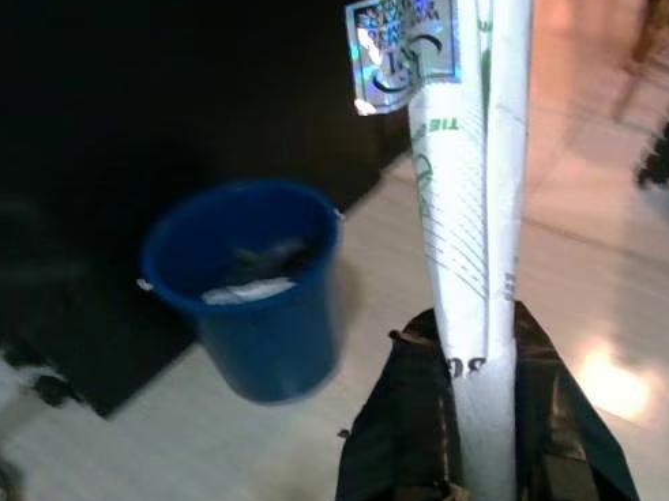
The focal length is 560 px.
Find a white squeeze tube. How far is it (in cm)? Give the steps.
Pixel: (446, 112)
Endpoints: (412, 160), (483, 154)
Size in pixels = √((483 - 412)² + (160 - 154)²) = 71 px
Actual size ≈ 1.1 cm
Distance = focal length · actual size / size in pixels = 560 · 1.1 / 71 = 8.7 cm
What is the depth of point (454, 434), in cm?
7.0
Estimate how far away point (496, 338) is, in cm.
8.1
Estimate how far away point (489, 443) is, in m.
0.076
